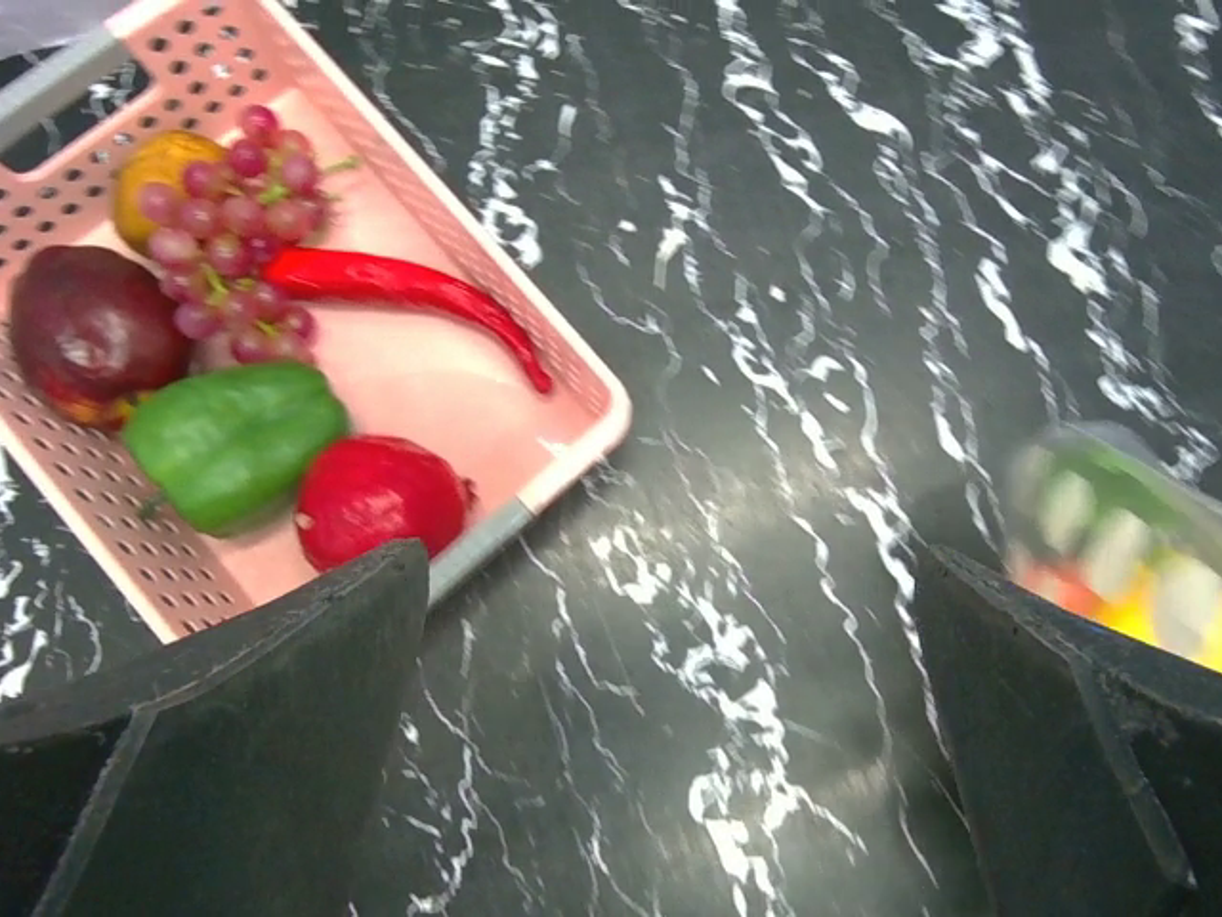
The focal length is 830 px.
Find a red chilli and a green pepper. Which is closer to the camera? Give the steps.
Red chilli: pixel (310, 272), depth ≈ 40.7 cm
Green pepper: pixel (226, 438), depth ≈ 35.7 cm
Compare the depths: 35.7 < 40.7
Closer: green pepper
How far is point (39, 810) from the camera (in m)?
0.060
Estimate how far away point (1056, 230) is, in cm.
46.9
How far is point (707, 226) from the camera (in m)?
0.458
